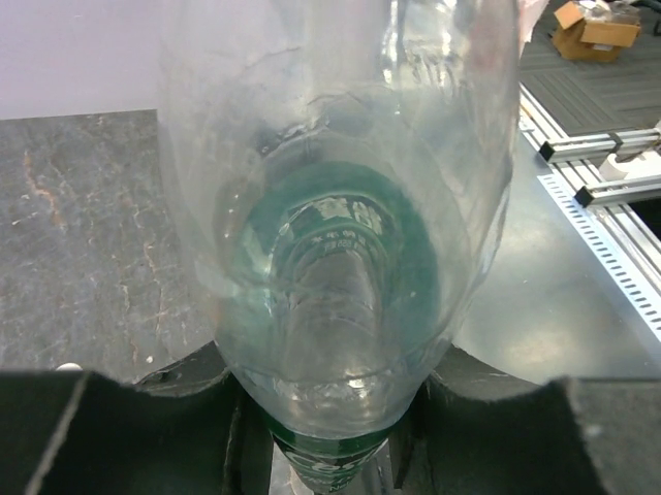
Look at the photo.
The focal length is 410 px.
How far back from the lens is point (166, 215), in cm?
56.8 centimetres
Could you estimate how far point (633, 121) is from the camera, in cm?
196.8 centimetres
How far back from the lens is point (632, 104), in cm?
206.7 centimetres
